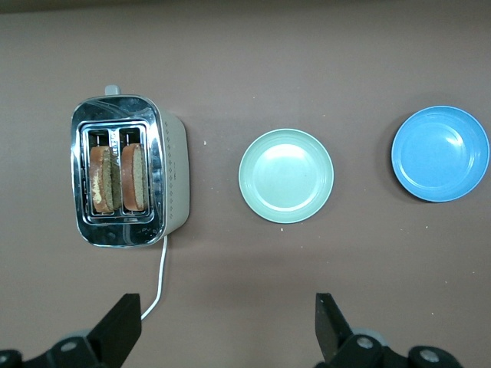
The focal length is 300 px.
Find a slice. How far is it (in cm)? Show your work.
Pixel: (133, 172)
Edge pixels: (132, 143), (135, 210)
Size in pixels = sqrt((135 - 132)**2 + (210 - 143)**2) = 67 px
Real size ~ 10.2 cm
Depth = focal length * real size / size in pixels = 300 * 10.2 / 67 = 45.7 cm
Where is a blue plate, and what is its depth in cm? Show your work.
Pixel: (440, 147)
Edge pixels: (440, 106), (440, 202)
Size in pixels = 202 - 106 = 96 px
Real size ~ 19.8 cm
Depth = focal length * real size / size in pixels = 300 * 19.8 / 96 = 61.9 cm
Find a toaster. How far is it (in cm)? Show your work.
Pixel: (115, 120)
Edge pixels: (126, 95), (134, 246)
Size in pixels = sqrt((134 - 126)**2 + (246 - 95)**2) = 151 px
Real size ~ 24.4 cm
Depth = focal length * real size / size in pixels = 300 * 24.4 / 151 = 48.5 cm
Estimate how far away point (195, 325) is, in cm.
67.1
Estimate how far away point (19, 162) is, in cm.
67.2
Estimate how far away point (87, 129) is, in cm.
47.5
